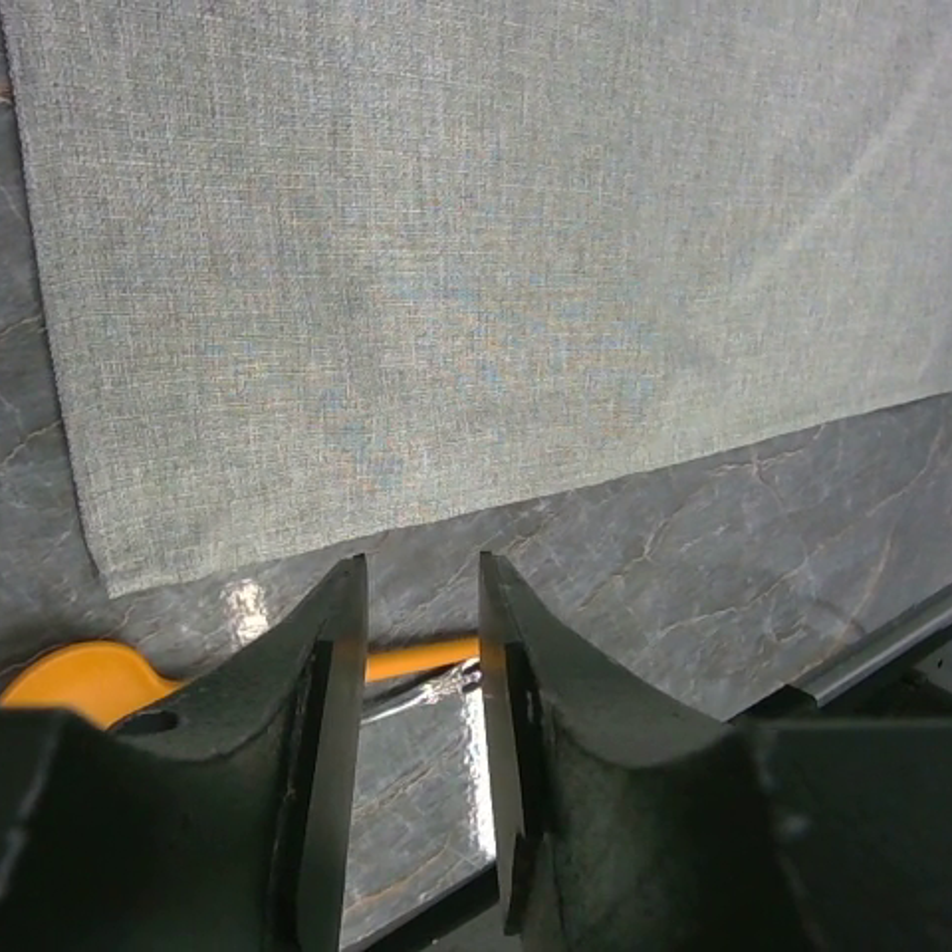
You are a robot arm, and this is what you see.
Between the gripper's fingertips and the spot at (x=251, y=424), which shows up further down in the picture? the gripper's fingertips
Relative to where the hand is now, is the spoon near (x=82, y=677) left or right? left
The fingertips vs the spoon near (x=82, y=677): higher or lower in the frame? higher
